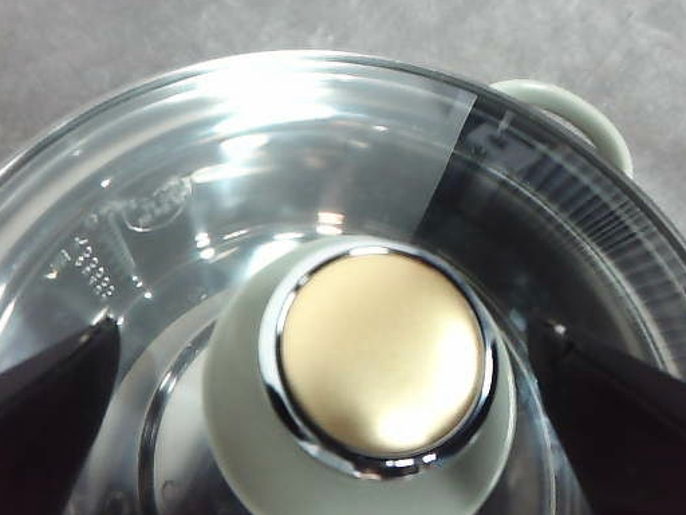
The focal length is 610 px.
**How far to go forward till I'm level with the lid at (134, 217)? [millimeters] Just the number.**
78

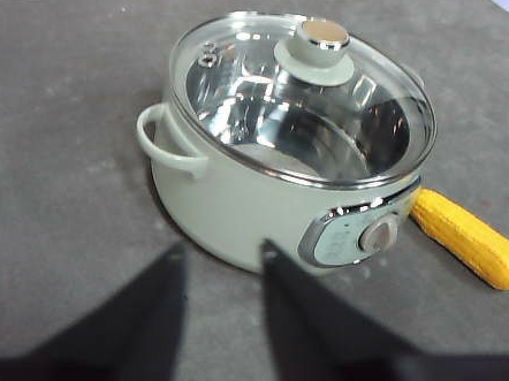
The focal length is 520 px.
**How far to go forward till I'm level with the lid? [millimeters] Just the number.**
424

